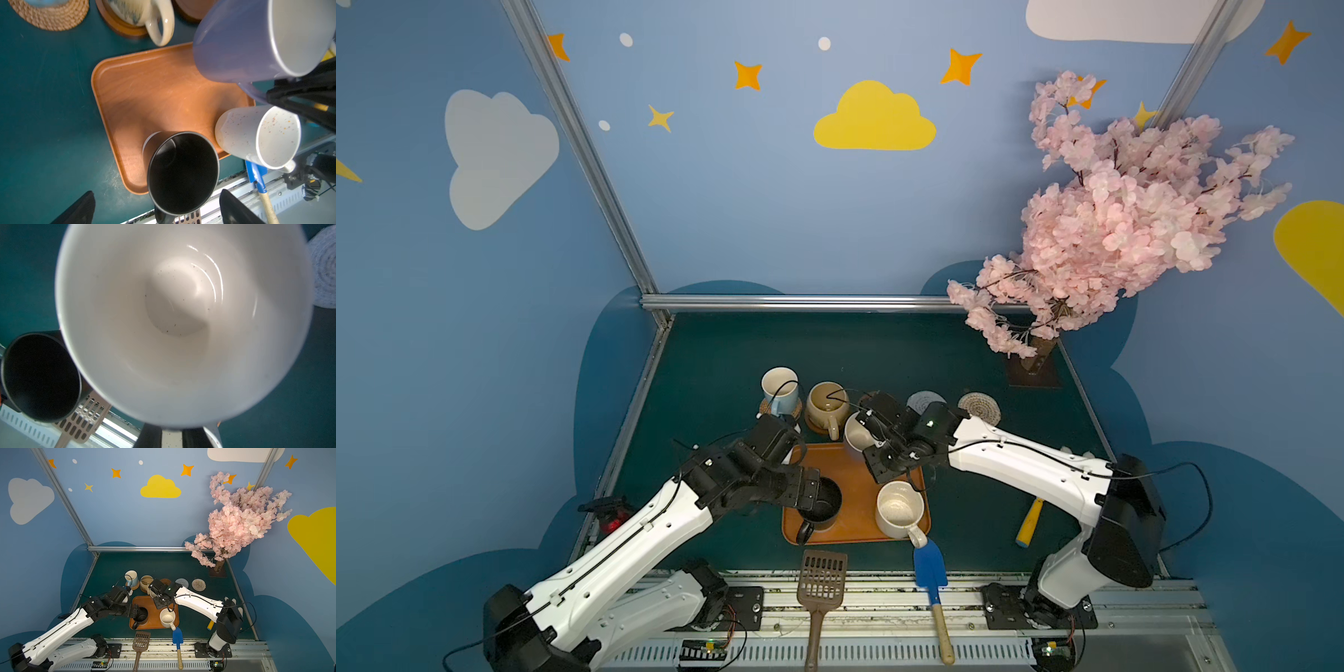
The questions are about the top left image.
The sideways and vertical offset from the gripper's axis to the dark wood coaster near column 121, row 29 is 5.8 cm to the left and 11.4 cm up.
The separation between the fingertips and the rattan coaster near column 51, row 17 measures 25.7 cm.
The distance separating the black cup near column 182, row 174 from the fingertips is 11.1 cm.
The axial distance from the jaws to the dark wood coaster near column 121, row 29 is 17.5 cm.
